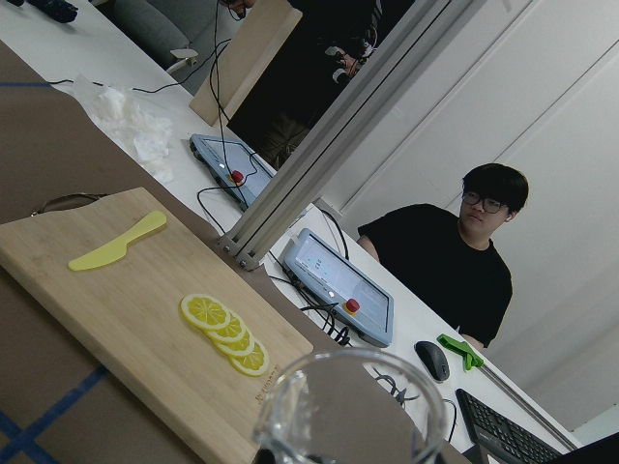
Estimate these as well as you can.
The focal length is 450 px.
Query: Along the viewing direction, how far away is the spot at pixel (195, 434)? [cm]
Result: Approx. 40.2 cm.
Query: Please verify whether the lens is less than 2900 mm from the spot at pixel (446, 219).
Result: Yes.
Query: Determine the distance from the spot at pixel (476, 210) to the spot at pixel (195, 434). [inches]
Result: Approx. 51.1 in.
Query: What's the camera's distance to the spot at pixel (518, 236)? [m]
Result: Approx. 2.422 m.
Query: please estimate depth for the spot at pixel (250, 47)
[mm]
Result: Approx. 1203 mm.
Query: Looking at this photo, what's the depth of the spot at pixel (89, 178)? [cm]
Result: Approx. 59.1 cm.
